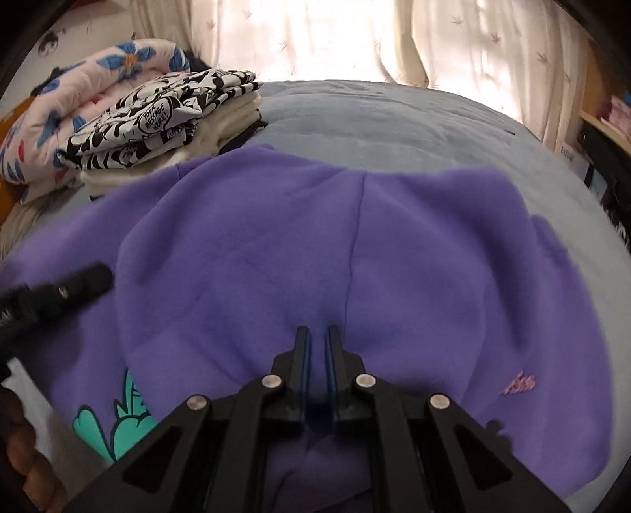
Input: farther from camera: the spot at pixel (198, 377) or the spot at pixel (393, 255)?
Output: the spot at pixel (393, 255)
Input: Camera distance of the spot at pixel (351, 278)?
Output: 12.3 centimetres
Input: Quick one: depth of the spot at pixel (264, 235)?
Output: 13.6 centimetres
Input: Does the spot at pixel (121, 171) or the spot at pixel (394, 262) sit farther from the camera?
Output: the spot at pixel (121, 171)
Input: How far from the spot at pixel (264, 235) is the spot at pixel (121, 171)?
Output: 29.8 centimetres
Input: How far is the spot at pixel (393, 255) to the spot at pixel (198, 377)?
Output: 11.7 centimetres
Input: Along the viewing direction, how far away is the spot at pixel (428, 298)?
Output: 11.4 centimetres
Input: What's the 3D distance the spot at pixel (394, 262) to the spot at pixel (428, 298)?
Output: 2.8 centimetres
